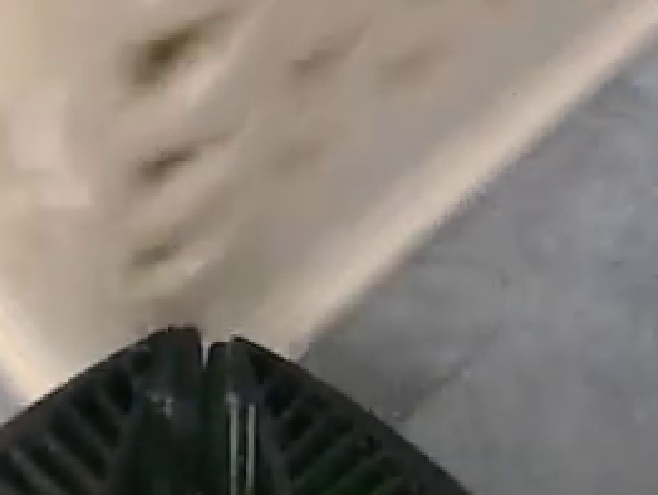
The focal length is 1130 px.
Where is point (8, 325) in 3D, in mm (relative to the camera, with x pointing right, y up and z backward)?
(-43, -11, -153)

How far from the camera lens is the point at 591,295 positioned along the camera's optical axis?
172mm

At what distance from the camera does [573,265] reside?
17.4 centimetres

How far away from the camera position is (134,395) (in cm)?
11.9

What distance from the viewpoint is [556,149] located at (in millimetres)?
184

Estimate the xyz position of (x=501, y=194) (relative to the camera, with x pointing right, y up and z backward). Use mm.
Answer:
(27, 8, -179)

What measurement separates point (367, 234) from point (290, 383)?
5.1 centimetres

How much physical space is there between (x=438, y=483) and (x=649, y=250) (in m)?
0.085

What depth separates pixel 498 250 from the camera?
174mm

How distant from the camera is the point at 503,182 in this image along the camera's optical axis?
180mm

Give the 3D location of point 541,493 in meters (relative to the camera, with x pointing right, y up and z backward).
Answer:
(0.029, -0.033, -0.158)

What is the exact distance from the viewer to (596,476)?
0.524 feet

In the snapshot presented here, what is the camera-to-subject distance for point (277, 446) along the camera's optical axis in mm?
111

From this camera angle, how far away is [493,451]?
160 mm
